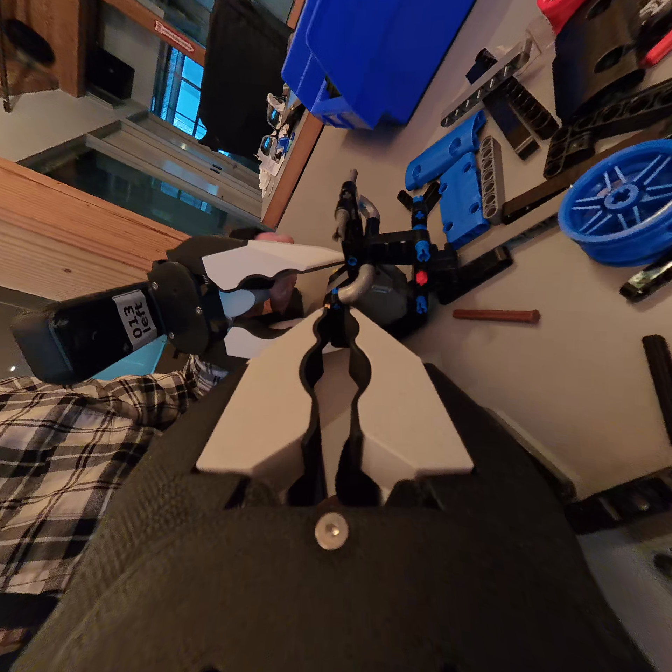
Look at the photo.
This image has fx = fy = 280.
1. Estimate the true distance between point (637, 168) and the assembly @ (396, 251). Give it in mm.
82
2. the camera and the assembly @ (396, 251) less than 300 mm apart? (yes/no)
Yes.
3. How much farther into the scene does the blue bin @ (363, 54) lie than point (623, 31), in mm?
105
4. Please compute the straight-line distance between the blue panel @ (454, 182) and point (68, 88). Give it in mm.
5866
